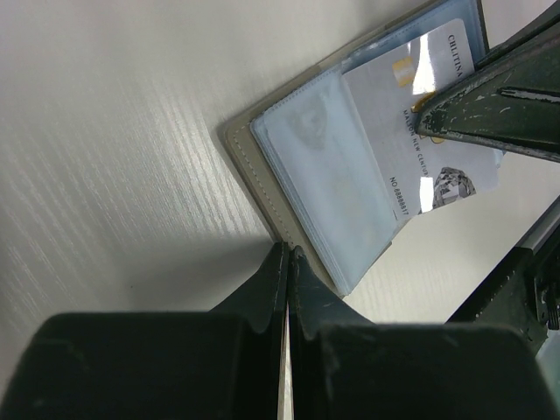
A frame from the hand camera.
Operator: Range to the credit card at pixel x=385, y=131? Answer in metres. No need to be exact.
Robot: about 0.16 m
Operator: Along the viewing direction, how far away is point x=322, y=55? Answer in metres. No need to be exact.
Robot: about 0.15 m
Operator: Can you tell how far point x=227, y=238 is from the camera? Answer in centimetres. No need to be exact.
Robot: about 14 cm
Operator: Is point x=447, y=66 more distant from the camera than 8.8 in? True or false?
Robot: false
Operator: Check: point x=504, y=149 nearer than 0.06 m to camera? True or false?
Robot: false
